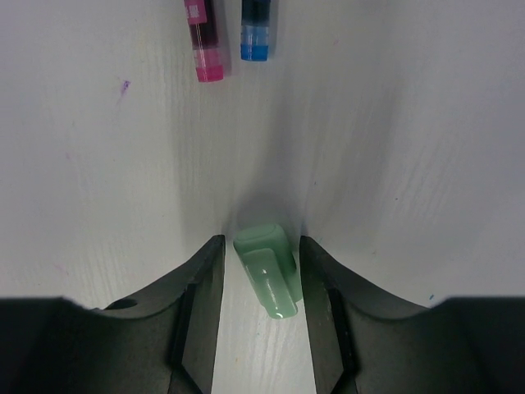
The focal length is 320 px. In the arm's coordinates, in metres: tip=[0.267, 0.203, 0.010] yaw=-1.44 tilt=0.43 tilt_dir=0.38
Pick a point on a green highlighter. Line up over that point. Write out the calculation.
Green highlighter: at (263, 249)
Going straight down, the gripper lands at: (261, 242)
Offset right in the picture ≈ 0.003 m
Offset up in the picture ≈ 0.004 m
Picture right, in the arm's axes = (cos(yaw), sin(yaw)) = (cos(-1.44), sin(-1.44)) = (0.130, -0.991)
Picture up, in the arm's axes = (-sin(yaw), cos(yaw)) = (0.991, 0.130)
Move = offset right × picture right + offset up × picture up = 0.003 × (0.130, -0.991) + 0.004 × (0.991, 0.130) = (0.004, -0.002) m
Target = tip + move = (0.267, 0.203) + (0.004, -0.002) = (0.271, 0.201) m
Length of the move = √(0.004² + (-0.002)²) = 0.004 m
Lined up already (within 0.02 m)? 0.004 < 0.02, so yes
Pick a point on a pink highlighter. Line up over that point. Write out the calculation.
Pink highlighter: at (212, 69)
Going straight down, the gripper lands at: (261, 242)
Offset right in the picture ≈ -0.015 m
Offset up in the picture ≈ 0.075 m
Picture right, in the arm's axes = (cos(yaw), sin(yaw)) = (cos(-1.44), sin(-1.44)) = (0.130, -0.991)
Picture up, in the arm's axes = (-sin(yaw), cos(yaw)) = (0.991, 0.130)
Move = offset right × picture right + offset up × picture up = -0.015 × (0.130, -0.991) + 0.075 × (0.991, 0.130) = (0.072, 0.025) m
Target = tip + move = (0.267, 0.203) + (0.072, 0.025) = (0.339, 0.228) m
Length of the move = √(0.072² + 0.025²) = 0.076 m
Lined up already (within 0.02 m)? 0.076 ≥ 0.02, so no
